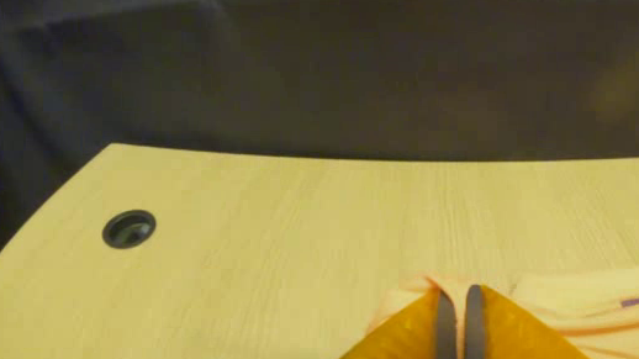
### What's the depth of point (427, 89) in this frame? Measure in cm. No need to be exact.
~35cm

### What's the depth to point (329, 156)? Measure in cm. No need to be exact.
~42cm

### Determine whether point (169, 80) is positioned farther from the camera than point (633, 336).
yes

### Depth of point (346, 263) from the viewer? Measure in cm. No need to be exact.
~28cm

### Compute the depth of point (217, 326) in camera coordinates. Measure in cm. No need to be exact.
~25cm

